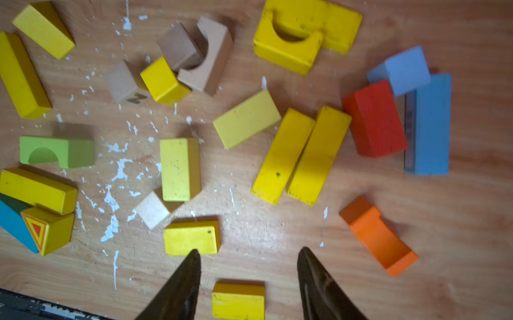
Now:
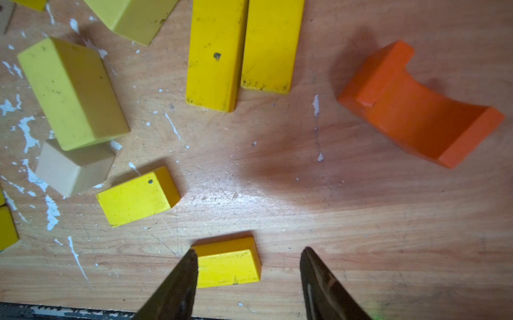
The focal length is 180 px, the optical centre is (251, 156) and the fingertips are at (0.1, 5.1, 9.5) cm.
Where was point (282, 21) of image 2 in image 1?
[318, 170]
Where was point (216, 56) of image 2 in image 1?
[277, 174]
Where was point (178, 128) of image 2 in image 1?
[235, 200]
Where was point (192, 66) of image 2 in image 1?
[261, 175]
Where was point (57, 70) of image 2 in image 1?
[183, 156]
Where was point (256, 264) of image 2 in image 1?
[264, 308]
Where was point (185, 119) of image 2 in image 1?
[242, 195]
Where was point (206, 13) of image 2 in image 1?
[278, 151]
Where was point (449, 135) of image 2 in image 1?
[393, 258]
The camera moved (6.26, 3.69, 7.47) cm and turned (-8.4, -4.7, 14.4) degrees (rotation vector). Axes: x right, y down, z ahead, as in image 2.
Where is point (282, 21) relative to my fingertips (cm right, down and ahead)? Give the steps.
Match in image 1: (318, 170)
Lens distortion: small, but non-square pixels can throw off triangulation
Depth by eye ~ 9.9 cm
Right of the camera ~ 1.7 cm
Down from the camera ~ -7.0 cm
From the fingertips = (right, down, depth) - fingertips = (1.7, -7.0, 9.9) - (0.1, 5.1, 9.5) = (1.6, -12.1, 0.4) cm
Between the fingers? no
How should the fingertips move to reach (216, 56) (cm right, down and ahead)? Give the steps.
Match in image 1: (277, 174)
Lens distortion: small, but non-square pixels can throw off triangulation
Depth by eye ~ 10.8 cm
Right of the camera ~ -2.1 cm
Down from the camera ~ -5.6 cm
From the fingertips = (right, down, depth) - fingertips = (-2.1, -5.6, 10.8) - (0.1, 5.1, 9.5) = (-2.2, -10.7, 1.3) cm
Between the fingers? no
